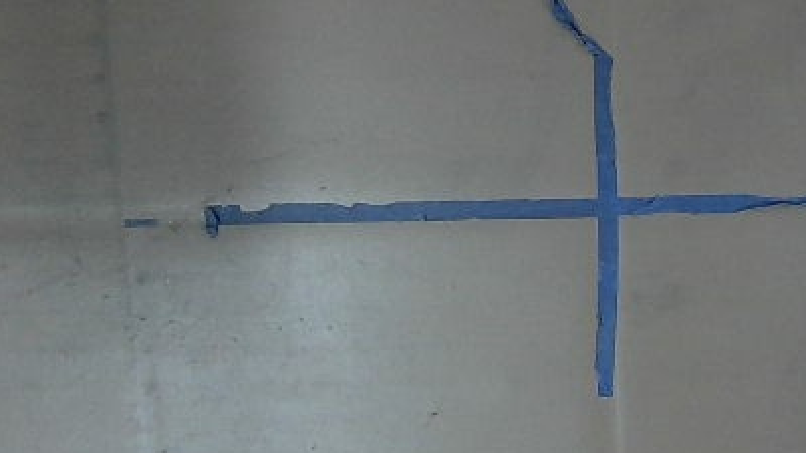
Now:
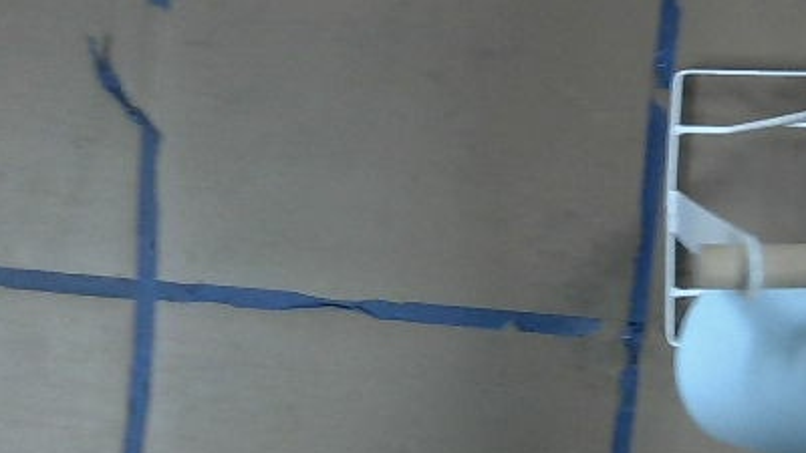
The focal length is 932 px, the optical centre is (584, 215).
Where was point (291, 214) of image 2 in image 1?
[736, 122]
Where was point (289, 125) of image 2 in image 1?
[730, 38]
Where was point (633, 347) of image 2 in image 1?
out of view
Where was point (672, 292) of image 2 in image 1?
out of view
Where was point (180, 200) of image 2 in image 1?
[633, 120]
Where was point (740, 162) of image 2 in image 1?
out of view
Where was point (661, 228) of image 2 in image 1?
out of view
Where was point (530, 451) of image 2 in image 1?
out of view
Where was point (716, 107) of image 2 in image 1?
out of view
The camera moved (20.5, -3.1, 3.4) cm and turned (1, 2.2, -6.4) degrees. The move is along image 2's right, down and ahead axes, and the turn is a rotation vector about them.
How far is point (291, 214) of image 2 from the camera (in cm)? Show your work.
Match in image 1: (736, 122)
Lens distortion: small
Without the rotation = (736, 122) rotated by (-1, -2.2, 6.4) degrees = (708, 154)
Parallax in x = 708 - 291 = 417 px
Pixels from centre = 708 - 584 = 124 px
Depth = (focal length * move right - pixels from centre * move ahead) / parallax = (932 * 20.5 - 124 * 3.4) / 417 = (19106 - 421.6) / 417 = 18684.4 / 417 = 44.8 cm
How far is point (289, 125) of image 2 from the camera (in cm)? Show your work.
Match in image 1: (730, 38)
Lens distortion: small
Without the rotation = (730, 38) rotated by (-1, -2.2, 6.4) degrees = (711, 71)
Parallax in x = 711 - 289 = 422 px
Pixels from centre = 711 - 584 = 127 px
Depth = (focal length * move right - pixels from centre * move ahead) / parallax = (932 * 20.5 - 127 * 3.4) / 422 = (19106 - 431.8) / 422 = 18674.2 / 422 = 44.3 cm
